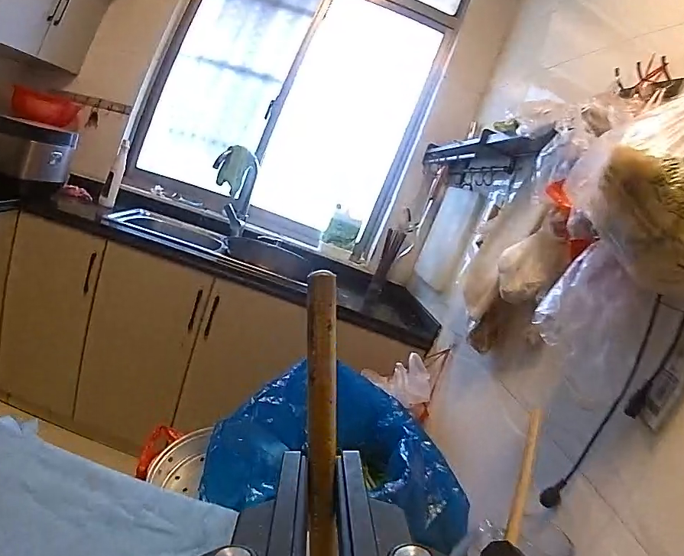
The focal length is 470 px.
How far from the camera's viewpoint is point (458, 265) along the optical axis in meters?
1.462

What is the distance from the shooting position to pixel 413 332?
1453 mm

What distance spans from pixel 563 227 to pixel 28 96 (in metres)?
1.785

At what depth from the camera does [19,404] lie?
1.377 metres

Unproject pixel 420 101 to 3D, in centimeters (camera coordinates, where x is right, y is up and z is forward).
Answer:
(34.1, 77.2, 192.5)

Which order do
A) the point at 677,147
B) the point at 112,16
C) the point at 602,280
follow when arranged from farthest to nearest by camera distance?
the point at 112,16 → the point at 602,280 → the point at 677,147

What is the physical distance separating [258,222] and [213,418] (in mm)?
862

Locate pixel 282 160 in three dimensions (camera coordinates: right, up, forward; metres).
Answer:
(-0.246, 0.498, 1.941)

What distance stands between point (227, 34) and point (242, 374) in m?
1.466

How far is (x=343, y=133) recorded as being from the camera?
194.3 centimetres

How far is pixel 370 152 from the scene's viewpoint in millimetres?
1968

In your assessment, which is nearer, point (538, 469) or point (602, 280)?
point (602, 280)

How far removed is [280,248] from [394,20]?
117.3cm

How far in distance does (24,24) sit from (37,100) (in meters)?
0.343

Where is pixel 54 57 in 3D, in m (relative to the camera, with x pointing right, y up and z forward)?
(-1.083, 0.903, 1.436)

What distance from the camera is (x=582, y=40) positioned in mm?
1127

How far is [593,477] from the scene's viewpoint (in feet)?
1.970

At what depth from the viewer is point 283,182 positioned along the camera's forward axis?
1.956m

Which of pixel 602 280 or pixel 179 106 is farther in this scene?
pixel 179 106

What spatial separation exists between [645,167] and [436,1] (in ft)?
6.042

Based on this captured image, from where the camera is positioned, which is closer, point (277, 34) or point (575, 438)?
point (575, 438)

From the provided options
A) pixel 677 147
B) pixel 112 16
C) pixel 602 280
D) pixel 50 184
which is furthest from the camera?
pixel 112 16

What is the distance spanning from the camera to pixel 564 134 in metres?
0.764
